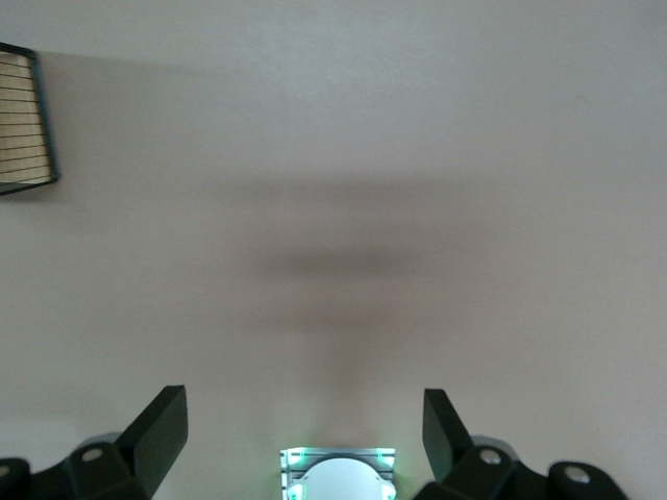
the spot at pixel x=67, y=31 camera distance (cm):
47.3
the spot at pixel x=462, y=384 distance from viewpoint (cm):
64.0
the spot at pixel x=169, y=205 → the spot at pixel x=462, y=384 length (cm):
51.6
